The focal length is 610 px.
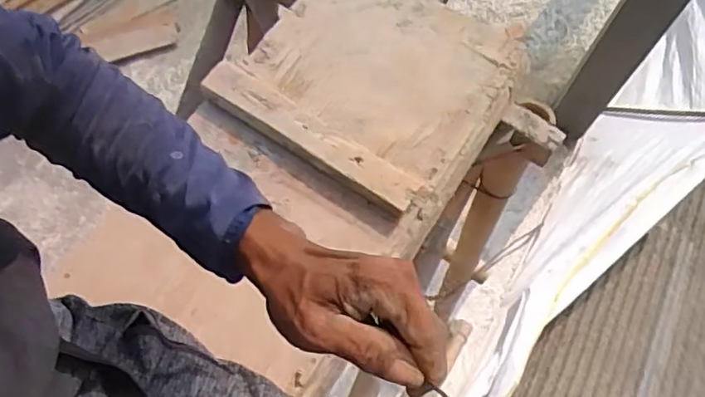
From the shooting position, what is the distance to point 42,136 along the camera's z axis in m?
0.429

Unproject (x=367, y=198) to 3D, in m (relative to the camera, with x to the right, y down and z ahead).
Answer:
(0.018, 0.000, 0.725)

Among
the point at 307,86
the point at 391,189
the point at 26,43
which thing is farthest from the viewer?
the point at 307,86

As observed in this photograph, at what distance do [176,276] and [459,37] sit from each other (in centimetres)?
49.5

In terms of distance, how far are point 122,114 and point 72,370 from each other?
21.0 centimetres

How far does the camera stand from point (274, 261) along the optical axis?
374 millimetres

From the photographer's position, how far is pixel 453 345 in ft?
7.339

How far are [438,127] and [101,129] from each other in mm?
473

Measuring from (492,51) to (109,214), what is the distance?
1.774 ft

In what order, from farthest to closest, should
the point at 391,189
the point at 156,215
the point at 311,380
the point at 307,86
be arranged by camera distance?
the point at 307,86 → the point at 391,189 → the point at 311,380 → the point at 156,215

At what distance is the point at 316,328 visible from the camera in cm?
33.2

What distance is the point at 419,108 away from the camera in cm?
79.9

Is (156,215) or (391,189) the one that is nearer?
(156,215)

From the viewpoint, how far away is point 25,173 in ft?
2.273

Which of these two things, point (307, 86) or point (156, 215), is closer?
point (156, 215)

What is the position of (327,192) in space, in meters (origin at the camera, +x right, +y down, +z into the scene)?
(-0.031, -0.008, 0.747)

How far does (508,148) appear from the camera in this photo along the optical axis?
900 mm

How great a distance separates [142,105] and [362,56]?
1.486ft

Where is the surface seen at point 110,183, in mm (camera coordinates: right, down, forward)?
(-168, -11, 427)

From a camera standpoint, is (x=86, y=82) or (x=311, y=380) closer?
(x=86, y=82)

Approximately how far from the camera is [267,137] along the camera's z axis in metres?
0.761

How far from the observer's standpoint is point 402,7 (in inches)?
34.45

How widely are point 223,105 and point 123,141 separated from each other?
0.373m
